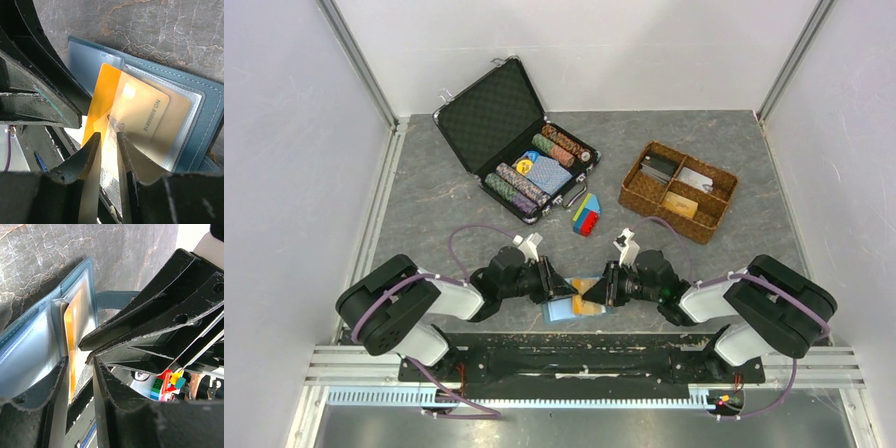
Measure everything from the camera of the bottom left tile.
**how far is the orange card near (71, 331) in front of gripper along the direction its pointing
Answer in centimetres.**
about 2.1cm

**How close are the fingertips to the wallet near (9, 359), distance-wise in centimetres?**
about 5.3cm

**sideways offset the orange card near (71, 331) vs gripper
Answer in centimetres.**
left 0.8cm

